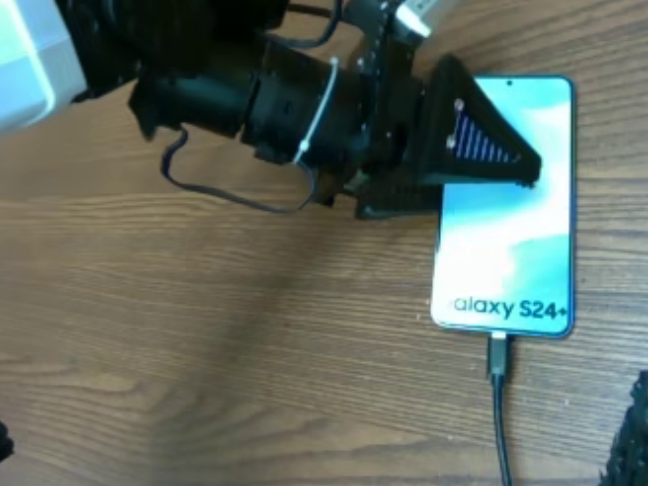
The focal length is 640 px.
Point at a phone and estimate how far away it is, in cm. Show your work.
Pixel: (502, 289)
Opposite edges: (443, 206), (573, 206)
Apparent size = 573 - 443 = 130 px
Actual size: about 7.7 cm
Distance from the camera = focal length * actual size / apparent size = 640 * 7.7 / 130 = 37.9 cm
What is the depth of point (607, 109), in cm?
37.7
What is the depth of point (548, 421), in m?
0.342
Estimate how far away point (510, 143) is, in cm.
35.5
